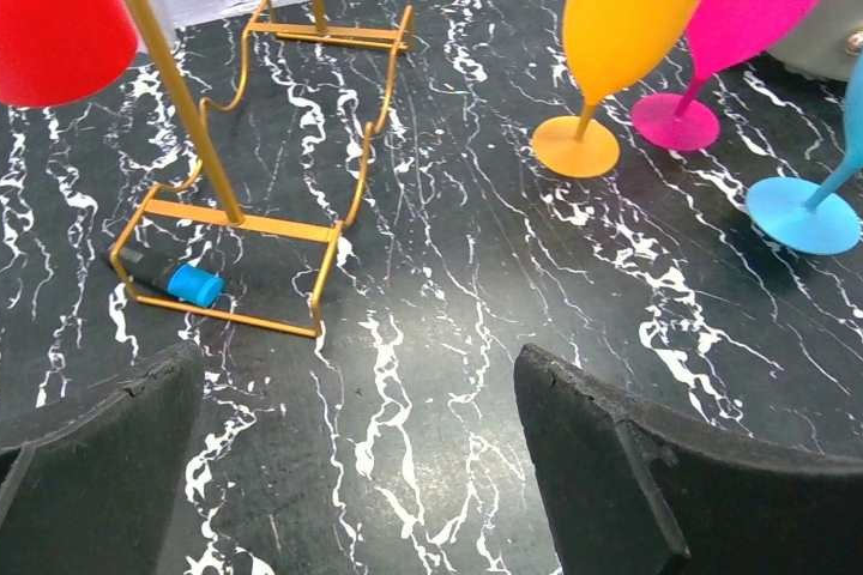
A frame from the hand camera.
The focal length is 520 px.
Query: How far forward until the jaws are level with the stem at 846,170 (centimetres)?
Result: 18.8
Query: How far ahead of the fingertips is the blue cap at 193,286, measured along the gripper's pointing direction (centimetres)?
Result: 16.5
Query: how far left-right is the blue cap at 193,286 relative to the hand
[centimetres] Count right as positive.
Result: -12.5
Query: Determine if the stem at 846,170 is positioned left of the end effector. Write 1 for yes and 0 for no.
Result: 0
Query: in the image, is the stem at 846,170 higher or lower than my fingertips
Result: higher
